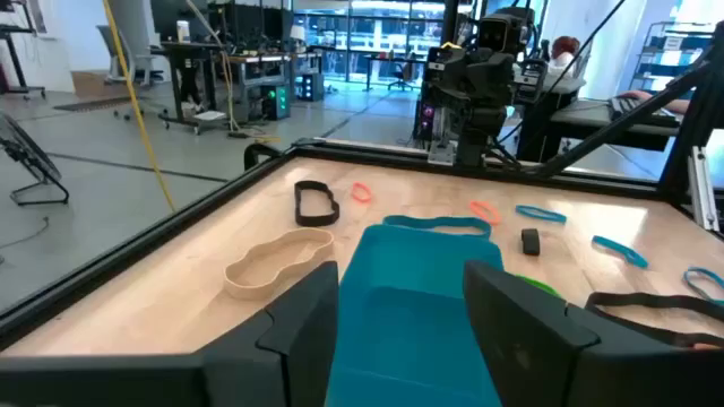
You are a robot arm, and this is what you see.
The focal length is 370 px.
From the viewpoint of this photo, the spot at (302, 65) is 5.04 m away.
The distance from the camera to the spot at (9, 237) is 1.94 m.
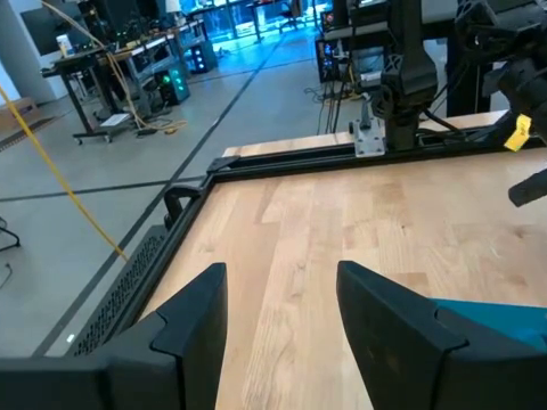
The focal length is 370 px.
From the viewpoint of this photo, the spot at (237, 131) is 3.46 m away.
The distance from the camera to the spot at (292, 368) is 0.35 m.
